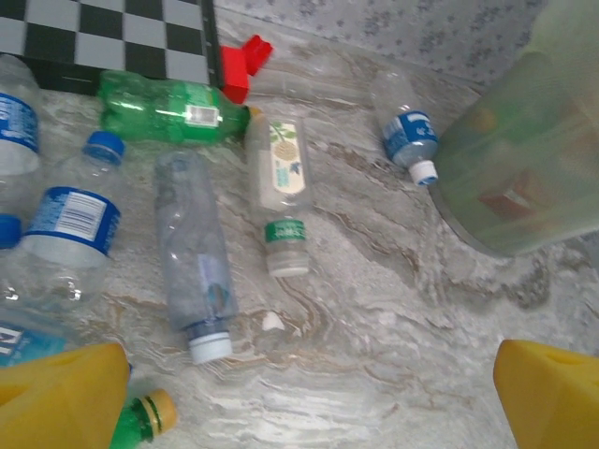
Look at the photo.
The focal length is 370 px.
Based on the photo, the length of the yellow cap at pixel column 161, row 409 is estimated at 2.9 cm.
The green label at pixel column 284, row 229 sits 34.9 cm from the camera.
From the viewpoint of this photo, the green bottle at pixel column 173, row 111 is 33.7 cm away.
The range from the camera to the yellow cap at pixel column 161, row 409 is 25.9 cm.
